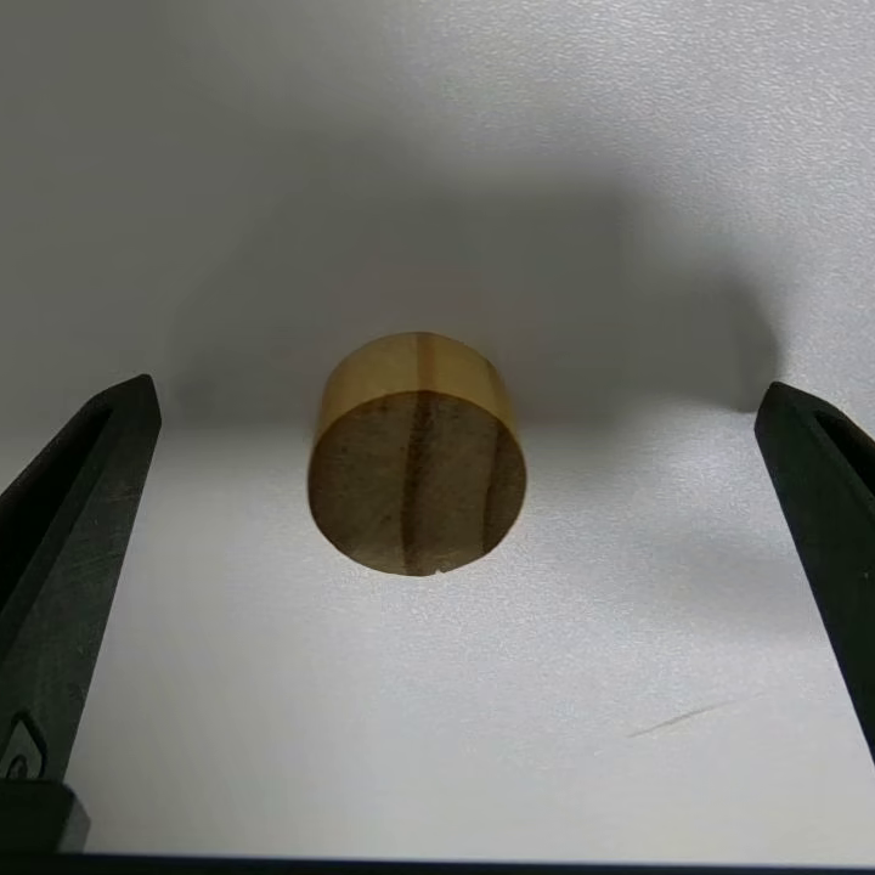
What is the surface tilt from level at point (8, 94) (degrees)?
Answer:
around 0°
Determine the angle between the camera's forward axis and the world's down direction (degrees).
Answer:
around 27°
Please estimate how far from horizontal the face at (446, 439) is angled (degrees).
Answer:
around 4°
